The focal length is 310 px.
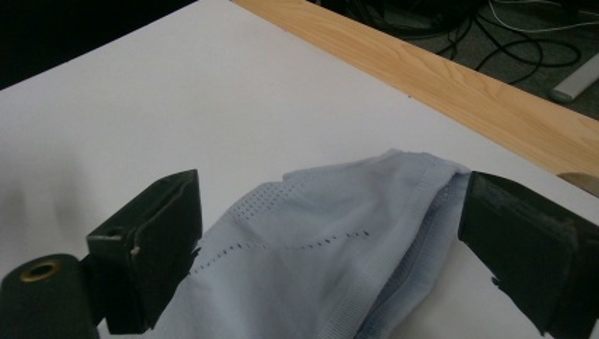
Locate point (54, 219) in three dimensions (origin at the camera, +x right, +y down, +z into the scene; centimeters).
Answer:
(-21.1, 4.4, 26.3)

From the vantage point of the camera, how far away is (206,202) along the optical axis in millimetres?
251

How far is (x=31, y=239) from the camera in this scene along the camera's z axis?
254mm

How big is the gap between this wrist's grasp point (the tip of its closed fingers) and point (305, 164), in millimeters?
149

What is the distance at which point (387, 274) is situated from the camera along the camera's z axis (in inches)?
6.60

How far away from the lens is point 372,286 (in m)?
0.17

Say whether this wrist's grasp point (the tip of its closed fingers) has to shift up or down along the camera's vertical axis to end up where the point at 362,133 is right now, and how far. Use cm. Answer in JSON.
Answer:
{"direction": "up", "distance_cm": 3.8}

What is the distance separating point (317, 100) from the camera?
31.0 cm

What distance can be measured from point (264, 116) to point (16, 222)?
0.24 m

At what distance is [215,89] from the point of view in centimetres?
34.6

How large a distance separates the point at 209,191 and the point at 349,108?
15.1 cm

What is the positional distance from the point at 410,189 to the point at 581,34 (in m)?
1.70

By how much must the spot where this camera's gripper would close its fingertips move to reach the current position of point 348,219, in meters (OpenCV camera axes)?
(0.022, 0.025, 0.079)

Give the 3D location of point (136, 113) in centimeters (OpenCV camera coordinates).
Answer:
(-18.1, -6.2, 34.0)

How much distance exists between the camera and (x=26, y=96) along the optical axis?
0.40m

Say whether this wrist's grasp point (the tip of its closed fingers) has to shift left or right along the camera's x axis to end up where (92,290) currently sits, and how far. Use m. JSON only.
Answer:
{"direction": "left", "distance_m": 0.051}

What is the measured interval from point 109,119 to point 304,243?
0.28 metres

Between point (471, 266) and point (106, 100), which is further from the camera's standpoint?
point (106, 100)

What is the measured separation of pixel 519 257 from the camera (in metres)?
0.07

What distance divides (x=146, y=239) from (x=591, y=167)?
1.056ft

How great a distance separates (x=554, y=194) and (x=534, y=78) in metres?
1.28

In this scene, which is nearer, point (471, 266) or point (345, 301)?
point (345, 301)

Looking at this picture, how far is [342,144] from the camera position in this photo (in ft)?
0.88

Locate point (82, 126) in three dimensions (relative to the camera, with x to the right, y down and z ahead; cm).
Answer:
(-24.2, -4.8, 34.1)

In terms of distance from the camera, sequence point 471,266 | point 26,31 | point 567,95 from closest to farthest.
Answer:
1. point 471,266
2. point 26,31
3. point 567,95

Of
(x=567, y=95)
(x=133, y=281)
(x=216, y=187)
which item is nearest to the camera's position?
(x=133, y=281)

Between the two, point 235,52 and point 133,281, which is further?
point 235,52
